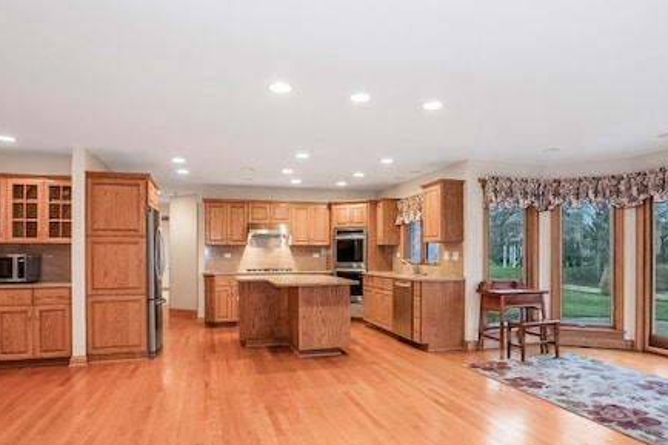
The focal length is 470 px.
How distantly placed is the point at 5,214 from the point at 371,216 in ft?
17.5

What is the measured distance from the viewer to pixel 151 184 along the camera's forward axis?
19.7 feet

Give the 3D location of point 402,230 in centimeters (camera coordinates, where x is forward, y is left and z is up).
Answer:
(808, -121, -15)

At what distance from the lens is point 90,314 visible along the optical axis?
5.54 meters

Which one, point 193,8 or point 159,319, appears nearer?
point 193,8

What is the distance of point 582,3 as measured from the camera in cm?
228

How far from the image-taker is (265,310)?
21.4ft

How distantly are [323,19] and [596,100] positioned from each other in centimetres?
249

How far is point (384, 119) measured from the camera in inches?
171

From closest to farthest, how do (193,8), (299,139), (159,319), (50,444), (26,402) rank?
(193,8), (50,444), (26,402), (299,139), (159,319)

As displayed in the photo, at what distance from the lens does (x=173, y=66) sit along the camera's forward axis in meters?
3.20

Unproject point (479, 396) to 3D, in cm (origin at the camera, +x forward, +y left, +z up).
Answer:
(395, -129, -154)

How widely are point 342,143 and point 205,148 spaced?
5.44ft

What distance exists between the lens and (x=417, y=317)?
19.8ft

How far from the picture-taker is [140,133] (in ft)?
16.4

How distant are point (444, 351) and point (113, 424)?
3.88m

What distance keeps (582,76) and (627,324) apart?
13.7ft

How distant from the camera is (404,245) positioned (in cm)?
801

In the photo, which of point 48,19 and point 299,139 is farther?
point 299,139

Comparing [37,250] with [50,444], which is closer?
[50,444]

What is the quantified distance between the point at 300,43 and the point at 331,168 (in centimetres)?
410

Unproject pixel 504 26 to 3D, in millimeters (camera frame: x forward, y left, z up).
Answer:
(2524, -919, 1042)

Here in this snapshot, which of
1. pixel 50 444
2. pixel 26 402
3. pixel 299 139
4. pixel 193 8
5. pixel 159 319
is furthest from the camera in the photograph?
pixel 159 319
